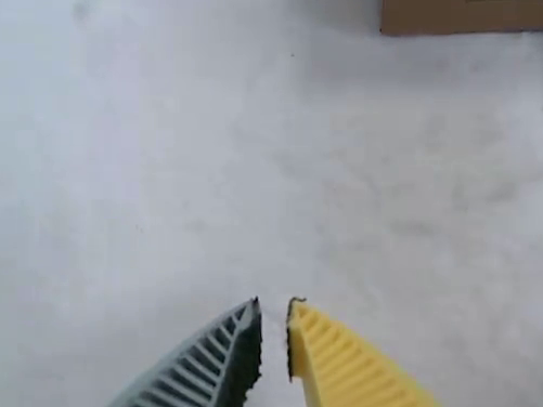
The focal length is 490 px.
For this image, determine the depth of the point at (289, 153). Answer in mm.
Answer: approx. 196 millimetres
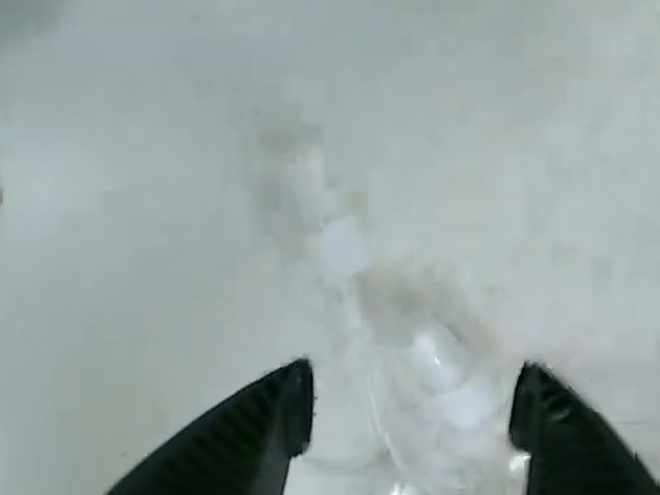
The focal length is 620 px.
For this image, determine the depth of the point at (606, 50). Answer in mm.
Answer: approx. 181 millimetres
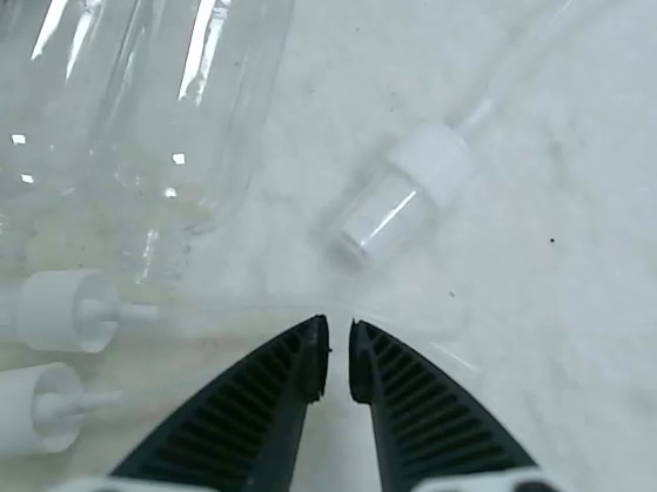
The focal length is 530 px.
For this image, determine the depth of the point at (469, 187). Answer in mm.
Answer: approx. 163 millimetres
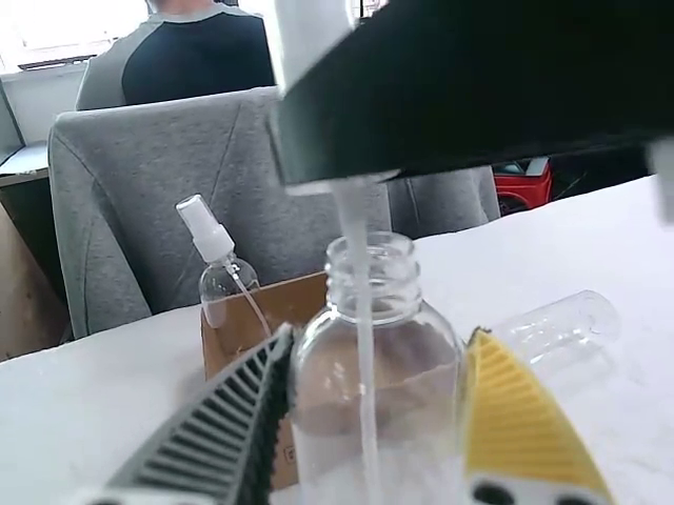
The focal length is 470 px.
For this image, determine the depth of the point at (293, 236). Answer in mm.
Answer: approx. 550 millimetres
